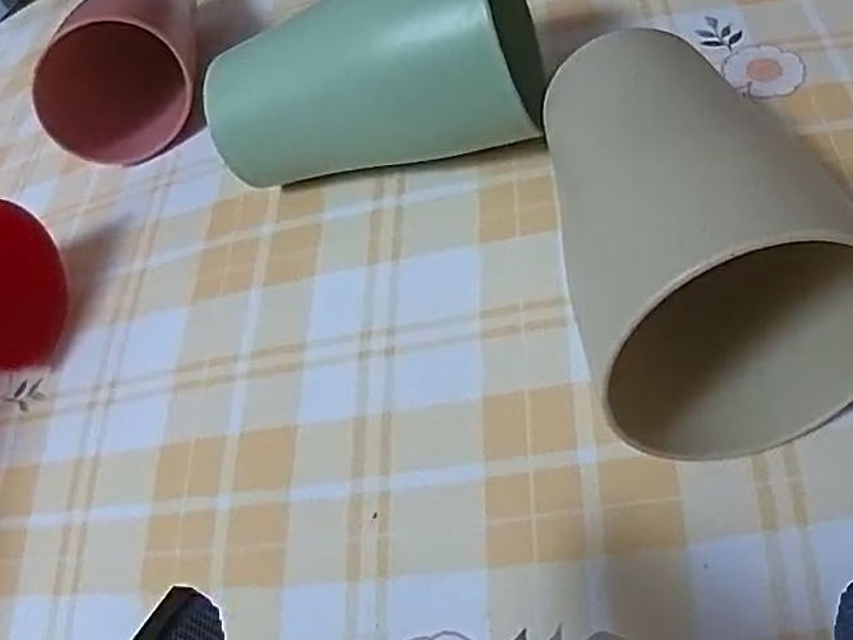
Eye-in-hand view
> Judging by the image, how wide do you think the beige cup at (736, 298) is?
2.5 inches wide.
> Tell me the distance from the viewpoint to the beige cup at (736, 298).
About 8.1 inches.
